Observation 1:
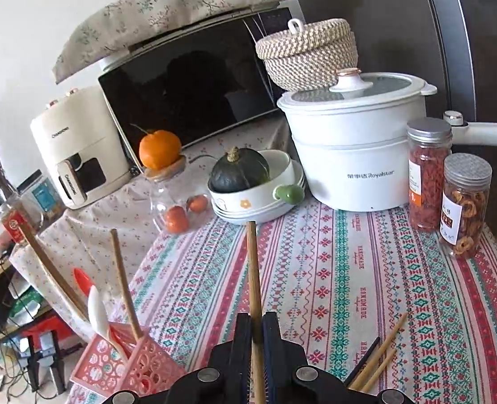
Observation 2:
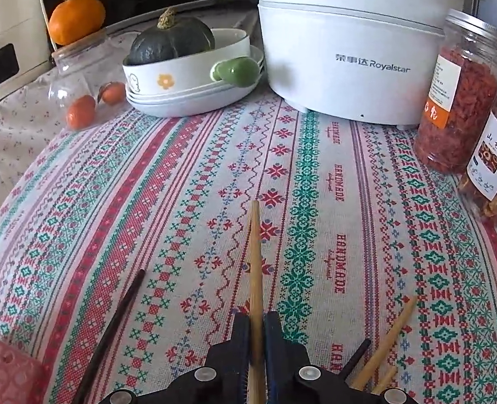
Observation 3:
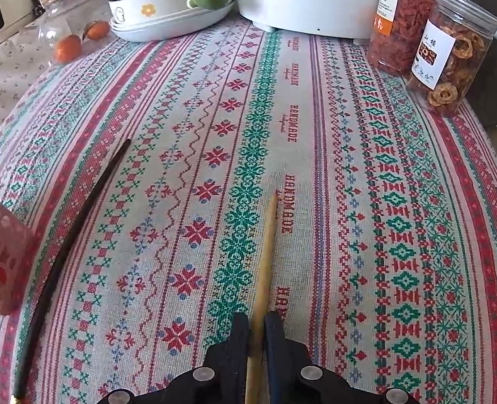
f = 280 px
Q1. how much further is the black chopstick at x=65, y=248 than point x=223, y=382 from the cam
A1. 3.0 inches more distance.

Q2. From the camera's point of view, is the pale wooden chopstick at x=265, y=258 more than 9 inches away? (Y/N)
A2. N

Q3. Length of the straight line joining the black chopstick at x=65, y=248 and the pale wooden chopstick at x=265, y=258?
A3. Estimated: 5.0 inches.

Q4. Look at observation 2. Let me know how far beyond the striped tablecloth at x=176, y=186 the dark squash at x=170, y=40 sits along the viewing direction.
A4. Around 1.3 inches deeper.

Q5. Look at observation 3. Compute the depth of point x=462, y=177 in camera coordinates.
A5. Somewhere near 6.4 inches.

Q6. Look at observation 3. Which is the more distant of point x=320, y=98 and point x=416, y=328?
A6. Point x=320, y=98 is more distant.

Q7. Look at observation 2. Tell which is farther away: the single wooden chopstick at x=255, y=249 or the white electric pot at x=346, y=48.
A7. It would be the white electric pot.

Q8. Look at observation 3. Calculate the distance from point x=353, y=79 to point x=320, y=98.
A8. Around 2.2 inches, point to point.

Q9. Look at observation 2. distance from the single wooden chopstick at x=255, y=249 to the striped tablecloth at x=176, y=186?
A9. Looks like 3.8 inches.

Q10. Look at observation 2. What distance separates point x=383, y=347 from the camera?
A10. 4.5 inches or so.

